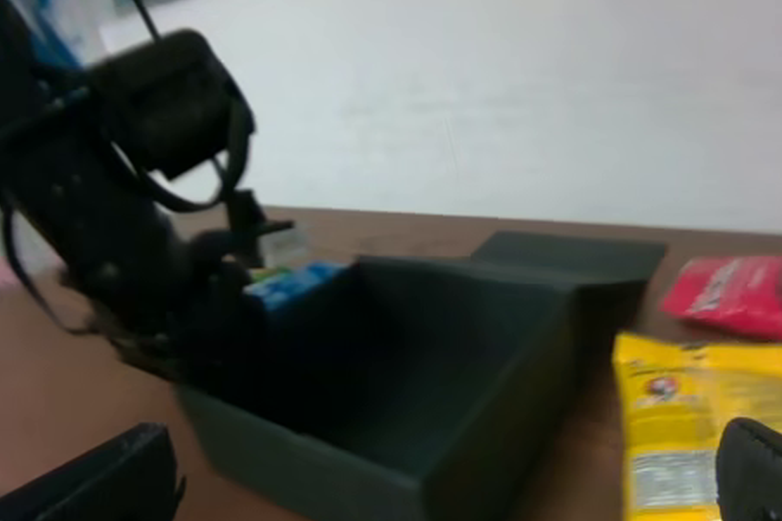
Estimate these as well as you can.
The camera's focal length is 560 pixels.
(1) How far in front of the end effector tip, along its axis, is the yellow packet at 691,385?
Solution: Approx. 199 mm.
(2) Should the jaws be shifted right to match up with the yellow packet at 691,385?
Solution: Yes.
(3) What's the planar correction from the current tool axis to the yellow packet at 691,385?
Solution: 148 mm to the right / 133 mm down.
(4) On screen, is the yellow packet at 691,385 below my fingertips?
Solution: No.
